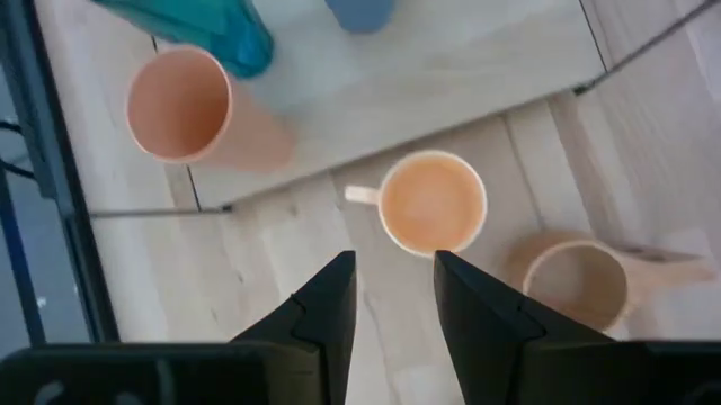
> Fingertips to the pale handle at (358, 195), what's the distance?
approx. 8.1 in
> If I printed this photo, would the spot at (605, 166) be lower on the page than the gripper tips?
no
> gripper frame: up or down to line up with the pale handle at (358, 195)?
down
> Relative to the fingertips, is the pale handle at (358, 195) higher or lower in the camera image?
higher
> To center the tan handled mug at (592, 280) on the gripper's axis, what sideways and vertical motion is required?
7.6 in to the right and 4.6 in down
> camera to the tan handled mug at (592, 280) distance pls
approx. 12.8 in
